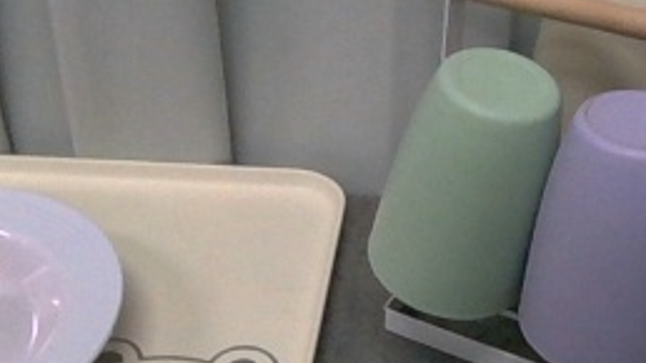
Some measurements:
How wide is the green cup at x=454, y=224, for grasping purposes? 6.7 cm
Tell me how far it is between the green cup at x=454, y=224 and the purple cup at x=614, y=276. 7.3 cm
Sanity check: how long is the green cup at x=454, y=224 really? 12.2 cm
